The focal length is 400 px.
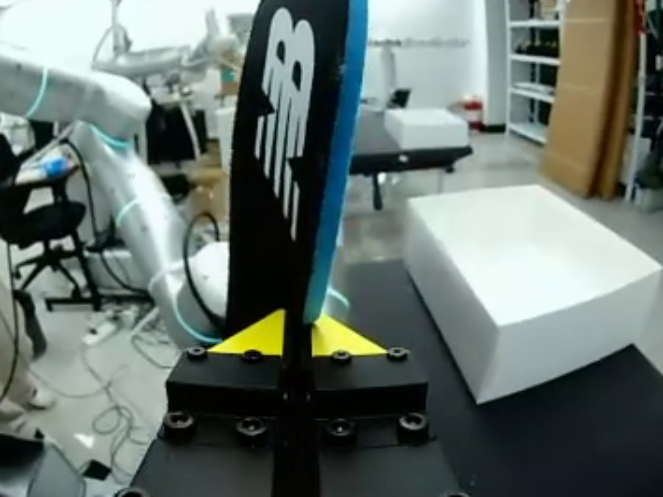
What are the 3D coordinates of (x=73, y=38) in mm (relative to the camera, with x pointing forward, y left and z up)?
(3777, 3344, 2577)

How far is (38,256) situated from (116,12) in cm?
158.1

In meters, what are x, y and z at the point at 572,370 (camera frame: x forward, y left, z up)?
(0.484, -0.349, -0.195)

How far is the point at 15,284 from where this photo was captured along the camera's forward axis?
1.941m

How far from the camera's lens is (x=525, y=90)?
4088 millimetres

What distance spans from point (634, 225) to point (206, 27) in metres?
3.075

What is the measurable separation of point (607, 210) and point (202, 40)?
10.177ft

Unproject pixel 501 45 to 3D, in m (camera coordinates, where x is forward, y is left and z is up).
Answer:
(4.266, -2.257, 2.477)

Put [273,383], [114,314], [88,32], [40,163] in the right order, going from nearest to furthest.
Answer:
[273,383] < [40,163] < [114,314] < [88,32]

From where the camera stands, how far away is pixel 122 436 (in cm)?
119.0

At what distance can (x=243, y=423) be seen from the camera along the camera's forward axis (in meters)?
0.077

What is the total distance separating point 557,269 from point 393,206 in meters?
2.495

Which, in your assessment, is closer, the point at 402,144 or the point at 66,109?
the point at 66,109

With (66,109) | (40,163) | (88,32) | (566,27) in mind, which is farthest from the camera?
(88,32)

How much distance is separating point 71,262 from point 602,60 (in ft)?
13.719

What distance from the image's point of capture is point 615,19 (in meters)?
2.135

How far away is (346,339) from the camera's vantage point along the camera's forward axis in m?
0.101

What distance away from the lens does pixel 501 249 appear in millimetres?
539

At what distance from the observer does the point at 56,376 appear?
1398 millimetres

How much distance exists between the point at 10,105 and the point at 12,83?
0.036 m

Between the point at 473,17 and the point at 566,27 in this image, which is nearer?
the point at 566,27

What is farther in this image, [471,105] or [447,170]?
[471,105]

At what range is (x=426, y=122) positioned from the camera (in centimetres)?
158.9
